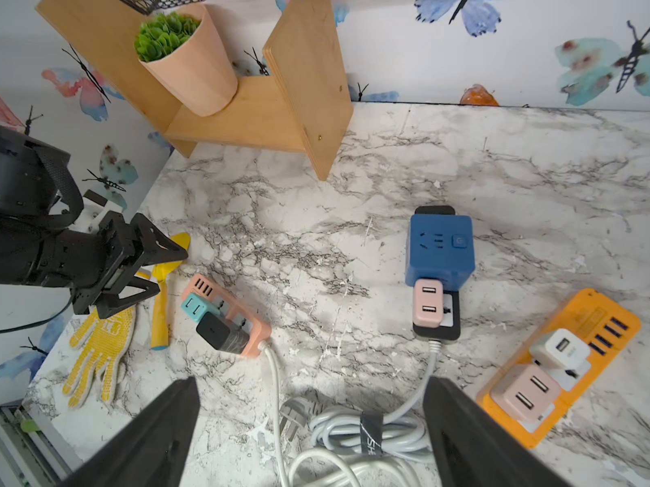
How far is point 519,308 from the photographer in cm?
33.4

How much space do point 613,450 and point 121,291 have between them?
1.678 feet

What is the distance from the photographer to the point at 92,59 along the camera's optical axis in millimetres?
390

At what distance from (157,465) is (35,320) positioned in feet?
2.335

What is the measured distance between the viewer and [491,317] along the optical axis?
0.337m

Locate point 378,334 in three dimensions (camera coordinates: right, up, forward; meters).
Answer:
(0.067, -0.110, 0.360)

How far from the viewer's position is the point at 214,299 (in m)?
0.393

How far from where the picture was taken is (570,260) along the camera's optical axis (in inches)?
13.39

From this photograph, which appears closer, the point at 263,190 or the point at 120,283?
the point at 120,283

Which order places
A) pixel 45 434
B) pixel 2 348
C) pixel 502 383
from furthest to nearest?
pixel 2 348 > pixel 45 434 > pixel 502 383

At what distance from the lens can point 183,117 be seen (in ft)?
1.759

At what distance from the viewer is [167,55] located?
410 mm

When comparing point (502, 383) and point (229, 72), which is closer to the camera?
point (502, 383)

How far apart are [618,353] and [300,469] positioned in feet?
1.168

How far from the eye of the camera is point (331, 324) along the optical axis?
0.380 meters

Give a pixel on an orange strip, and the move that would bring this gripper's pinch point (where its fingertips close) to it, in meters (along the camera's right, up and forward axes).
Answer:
(595, 325), offset (0.267, -0.024, 0.192)

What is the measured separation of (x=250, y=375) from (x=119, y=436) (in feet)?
1.131

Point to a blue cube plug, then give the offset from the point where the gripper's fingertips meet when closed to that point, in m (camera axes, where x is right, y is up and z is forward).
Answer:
[440, 248], offset (0.124, 0.045, 0.194)

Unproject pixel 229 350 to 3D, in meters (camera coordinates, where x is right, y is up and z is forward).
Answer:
(-0.122, -0.127, 0.337)
